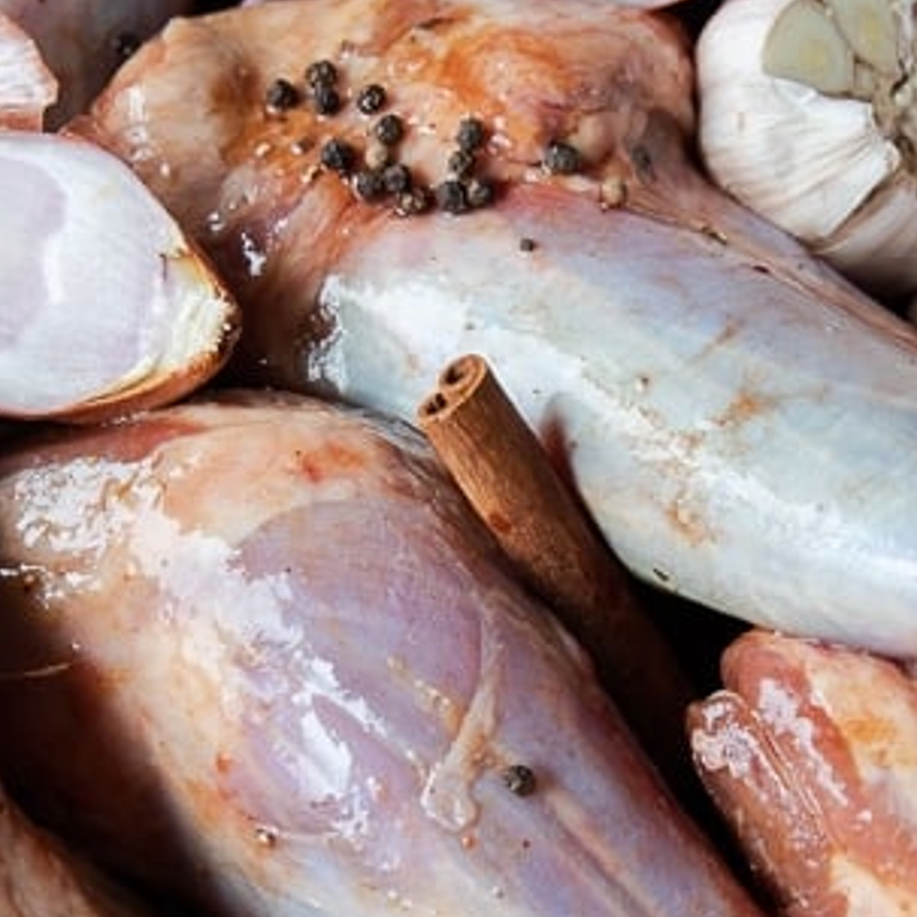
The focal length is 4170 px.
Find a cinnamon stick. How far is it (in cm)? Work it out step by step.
Position in the image: (558, 552)
Edges: (443, 373), (688, 779)
Span in pixels = √((688 - 443)² + (779 - 373)²) = 474 px
Actual span ≈ 6.0 cm
Distance = focal length · actual span / span in pixels = 4170 · 6.0 / 474 = 52.8 cm
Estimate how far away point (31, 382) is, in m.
0.534
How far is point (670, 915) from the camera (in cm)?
51.3
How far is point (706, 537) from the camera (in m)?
0.526
